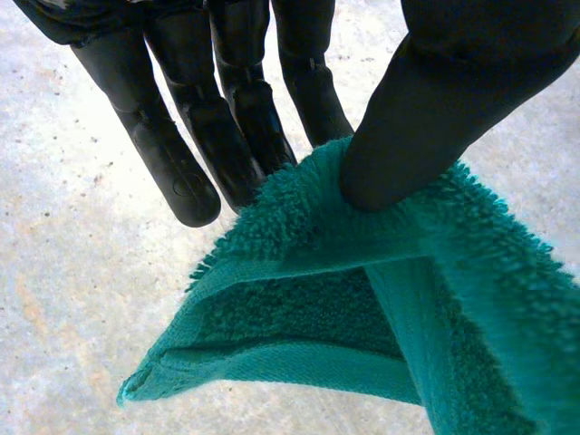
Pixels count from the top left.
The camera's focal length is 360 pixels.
<question>What distance separates the point at (244, 410) from the point at (63, 70)?
(a) 1172 mm
(b) 312 mm
(c) 754 mm
(d) 485 mm</question>
<answer>(c)</answer>
<question>quick check: the point at (31, 207) or the point at (516, 114) closer to cam?
(a) the point at (516, 114)
(b) the point at (31, 207)</question>
<answer>(b)</answer>
<question>What's the distance to the point at (59, 178) from the camera position?
(a) 360 mm
(b) 1195 mm
(c) 198 mm
(d) 656 mm</question>
<answer>(d)</answer>
<question>depth from camera for the point at (63, 70)
(a) 1332 mm
(b) 730 mm
(c) 400 mm
(d) 2428 mm</question>
<answer>(b)</answer>
<question>Can you tell how far the point at (75, 212) is from the camera?
(a) 1194 mm
(b) 345 mm
(c) 641 mm
(d) 2224 mm</question>
<answer>(c)</answer>
<question>Ranking the point at (244, 410) and the point at (368, 84) by distance from the camera, which comes out farther?
(a) the point at (368, 84)
(b) the point at (244, 410)</question>
<answer>(a)</answer>
